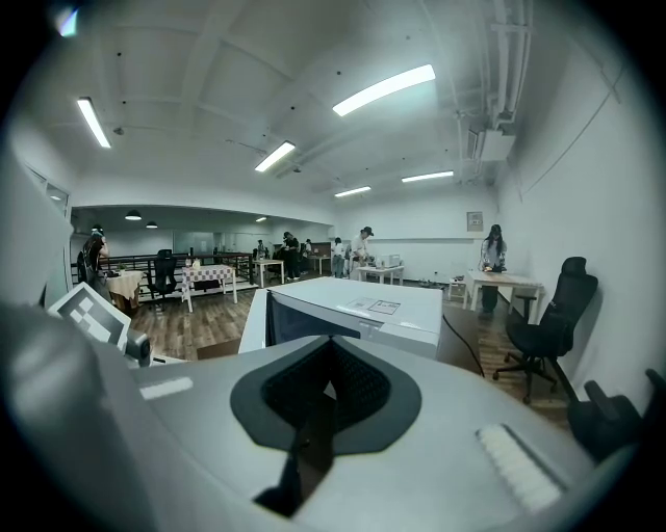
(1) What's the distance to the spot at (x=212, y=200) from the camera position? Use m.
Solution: About 3.11 meters
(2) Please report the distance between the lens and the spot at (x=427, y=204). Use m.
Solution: About 4.17 meters
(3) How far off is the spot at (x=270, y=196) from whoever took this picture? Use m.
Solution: About 4.21 meters
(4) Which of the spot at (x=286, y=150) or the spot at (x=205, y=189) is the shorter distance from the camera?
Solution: The spot at (x=286, y=150)
